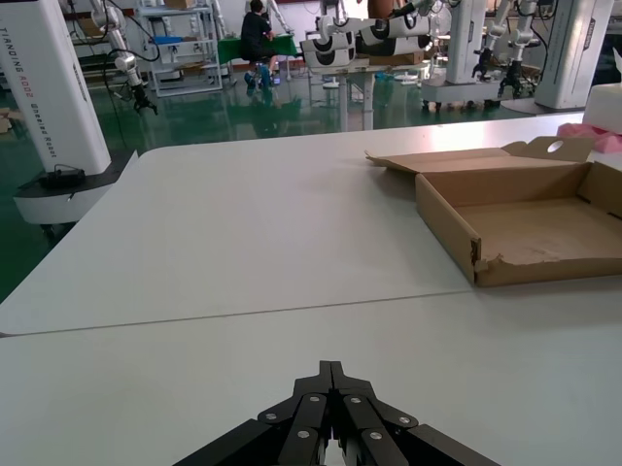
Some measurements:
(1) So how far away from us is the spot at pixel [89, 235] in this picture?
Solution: 20.2 in
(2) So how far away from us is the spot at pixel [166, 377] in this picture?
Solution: 11.8 in
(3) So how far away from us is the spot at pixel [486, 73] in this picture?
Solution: 135.1 in
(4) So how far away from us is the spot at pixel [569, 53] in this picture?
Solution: 106.8 in
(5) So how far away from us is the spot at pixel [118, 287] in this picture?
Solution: 16.1 in
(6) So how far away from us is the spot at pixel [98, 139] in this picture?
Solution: 77.4 in
